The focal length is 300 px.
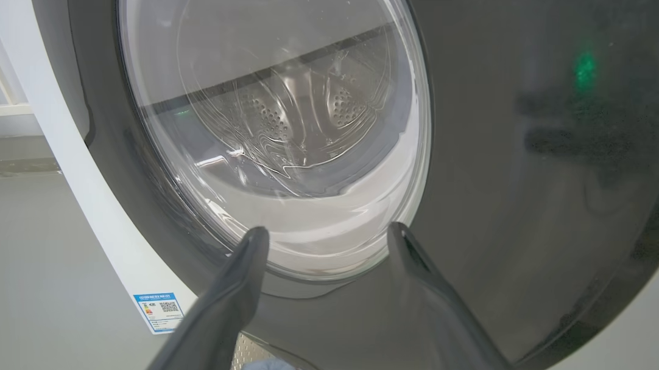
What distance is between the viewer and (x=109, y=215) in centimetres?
40.9

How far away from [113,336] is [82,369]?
6.6cm

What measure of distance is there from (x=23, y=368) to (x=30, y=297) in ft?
0.626

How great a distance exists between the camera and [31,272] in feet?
2.338

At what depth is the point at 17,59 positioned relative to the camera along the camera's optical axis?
0.303 meters

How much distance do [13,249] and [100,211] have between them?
67.0 centimetres

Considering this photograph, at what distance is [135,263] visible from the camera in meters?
0.457

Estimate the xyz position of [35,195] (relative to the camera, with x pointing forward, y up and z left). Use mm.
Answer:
(998, -34, 989)

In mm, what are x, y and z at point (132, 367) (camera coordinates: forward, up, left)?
(524, -320, 343)

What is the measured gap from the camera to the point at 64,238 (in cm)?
80.8

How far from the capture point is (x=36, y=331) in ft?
1.906

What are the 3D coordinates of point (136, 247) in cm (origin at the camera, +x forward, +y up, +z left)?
(44.0, -9.1, 27.9)

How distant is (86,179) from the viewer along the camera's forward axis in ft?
1.241

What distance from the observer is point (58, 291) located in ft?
2.191

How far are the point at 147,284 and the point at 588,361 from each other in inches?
30.47

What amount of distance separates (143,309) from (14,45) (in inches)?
16.46

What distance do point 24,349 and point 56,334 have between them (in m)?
0.054

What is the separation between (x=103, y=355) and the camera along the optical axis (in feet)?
1.777
